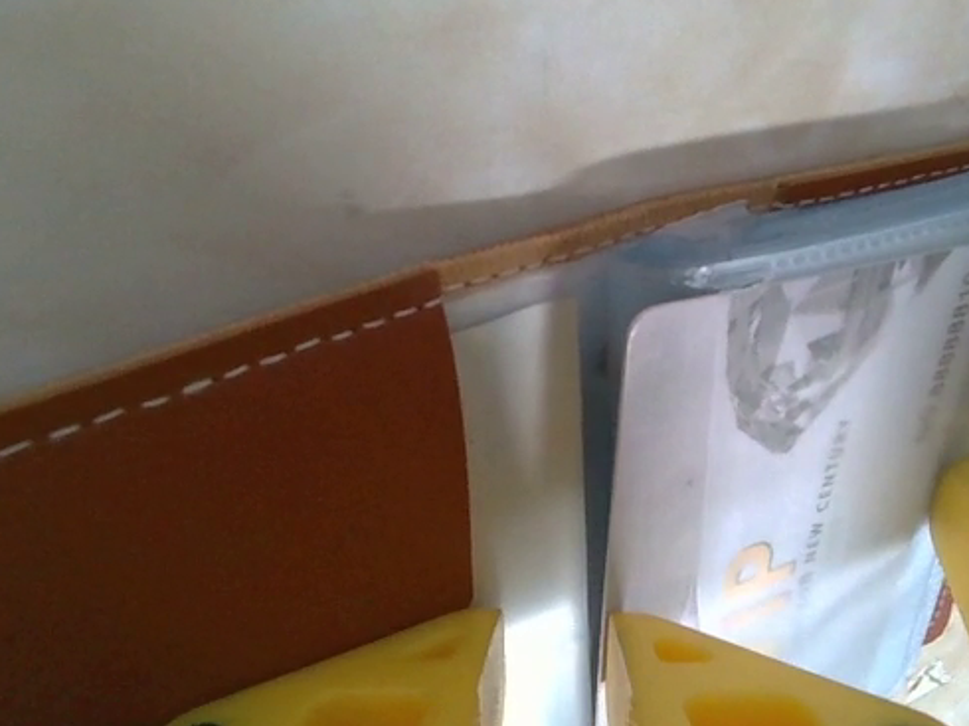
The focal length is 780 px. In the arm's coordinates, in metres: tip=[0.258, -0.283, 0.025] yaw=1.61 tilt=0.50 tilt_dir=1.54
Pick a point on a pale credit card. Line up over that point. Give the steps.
Pale credit card: at (821, 457)
Going straight down, the gripper lands at: (533, 615)
Gap right in the picture ≈ 0.034 m
Gap up in the picture ≈ 0.020 m
Picture right, in the arm's axes = (cos(yaw), sin(yaw)) = (cos(1.61), sin(1.61)) = (-0.039, 0.999)
Picture up, in the arm's axes = (-sin(yaw), cos(yaw)) = (-0.999, -0.039)
Move = gap right × picture right + gap up × picture up = 0.034 × (-0.039, 0.999) + 0.020 × (-0.999, -0.039) = (-0.021, 0.033) m
Goal = tip + move = (0.258, -0.283) + (-0.021, 0.033) = (0.237, -0.250) m
Length of the move = √((-0.021)² + 0.033²) = 0.039 m
Already lined up (within 0.02 m)? 0.039 ≥ 0.02, so no
